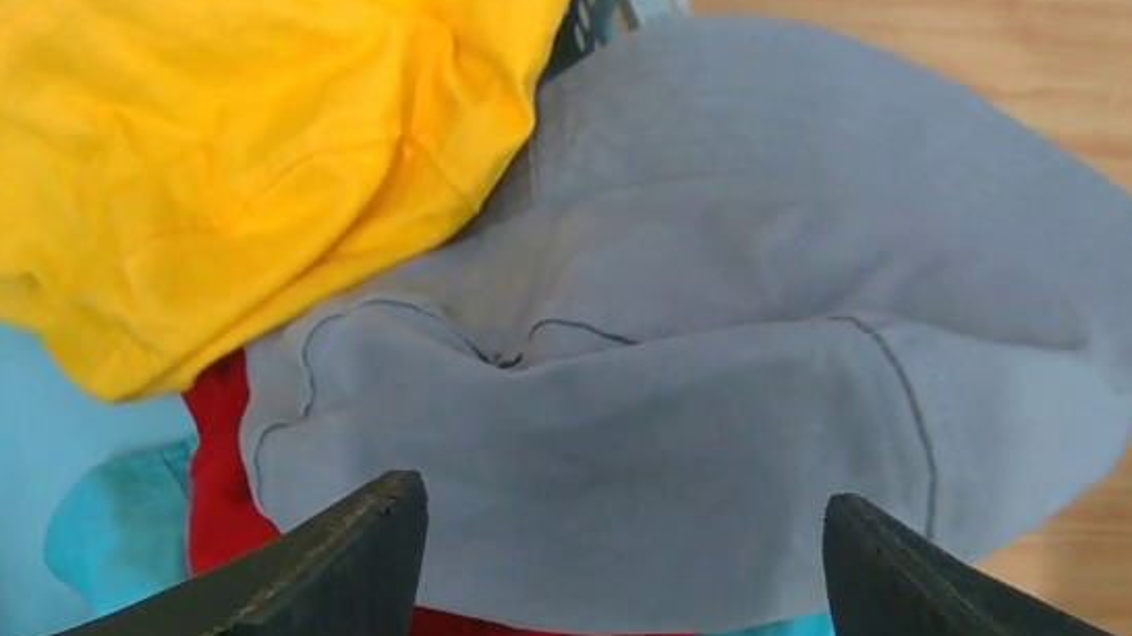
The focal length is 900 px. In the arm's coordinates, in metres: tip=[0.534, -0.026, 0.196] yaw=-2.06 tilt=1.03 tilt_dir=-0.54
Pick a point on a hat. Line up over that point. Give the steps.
Hat: at (797, 291)
Where the gripper would land: (615, 506)
Offset right in the image ≈ 0.043 m
Offset up in the image ≈ 0.051 m
Image right, in the arm's axes = (cos(yaw), sin(yaw)) = (cos(-2.06), sin(-2.06)) = (-0.470, -0.883)
Image up, in the arm's axes = (-sin(yaw), cos(yaw)) = (0.883, -0.470)
Move = offset right × image right + offset up × image up = 0.043 × (-0.470, -0.883) + 0.051 × (0.883, -0.470) = (0.025, -0.062) m
Goal = tip + move = (0.534, -0.026) + (0.025, -0.062) = (0.559, -0.088) m
Distance to move = √(0.025² + (-0.062)²) = 0.067 m
Lined up before the move (within 0.02 m)? 0.067 ≥ 0.02, so no
